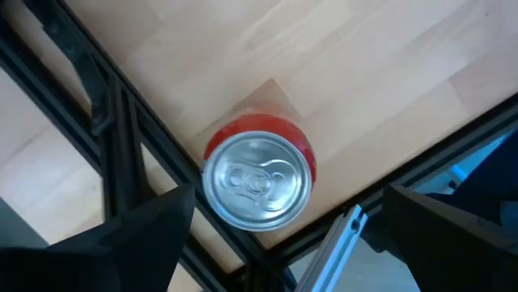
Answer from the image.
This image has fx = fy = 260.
Depth of the can at [260, 169] from the viewer? Use millimetres. Just the number.
132

Quick one: is the can at [260, 169] under 37 millimeters wide? Yes or no?
No.

